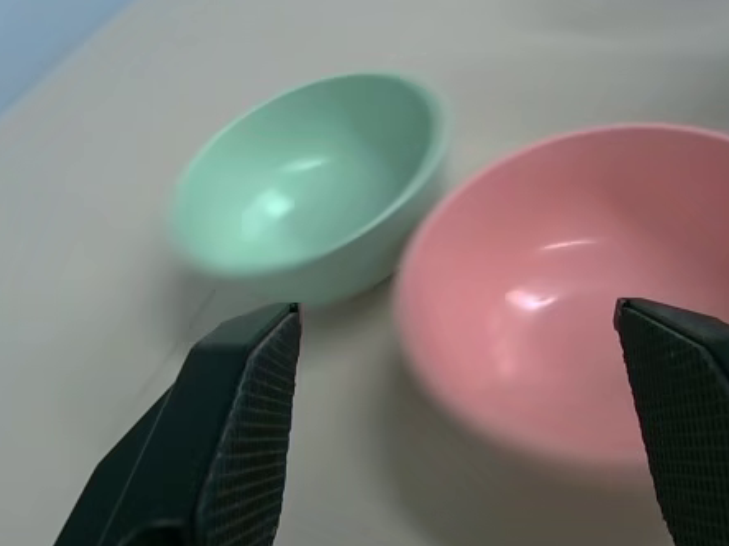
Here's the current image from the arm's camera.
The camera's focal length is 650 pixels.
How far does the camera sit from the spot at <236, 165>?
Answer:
The spot at <236, 165> sits about 34.8cm away.
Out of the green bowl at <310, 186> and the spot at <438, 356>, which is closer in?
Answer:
It's the spot at <438, 356>.
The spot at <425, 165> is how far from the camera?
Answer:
I'd say 26.9cm.
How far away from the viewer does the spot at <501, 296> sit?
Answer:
It's 25.6cm away.
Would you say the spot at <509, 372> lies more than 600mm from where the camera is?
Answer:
No.
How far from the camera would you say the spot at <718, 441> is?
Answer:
That's 6.9cm.
